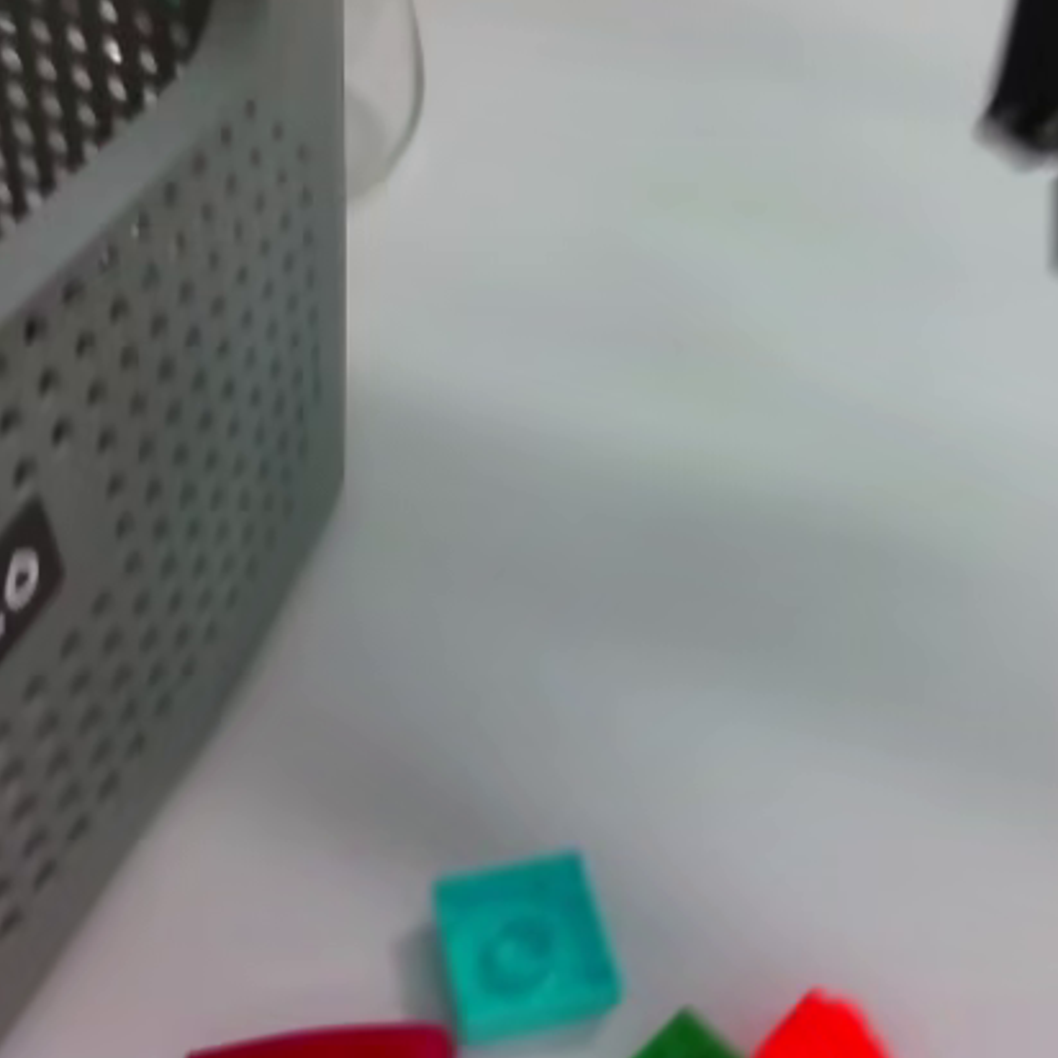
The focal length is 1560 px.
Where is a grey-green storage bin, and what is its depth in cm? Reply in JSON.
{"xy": [75, 471], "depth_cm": 25.5}
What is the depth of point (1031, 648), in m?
0.39
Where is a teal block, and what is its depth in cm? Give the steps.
Pixel: (520, 925)
Endpoints: (511, 866), (544, 1030)
Span in pixels = √((544 − 511)² + (1030 − 866)²) = 167 px
Real span ≈ 3.3 cm
Distance = focal length × real span / span in pixels = 1560 × 3.3 / 167 = 30.8 cm
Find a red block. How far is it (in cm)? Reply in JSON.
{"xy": [823, 1046], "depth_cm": 29.2}
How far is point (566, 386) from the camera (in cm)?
45.0
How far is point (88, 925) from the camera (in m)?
0.31
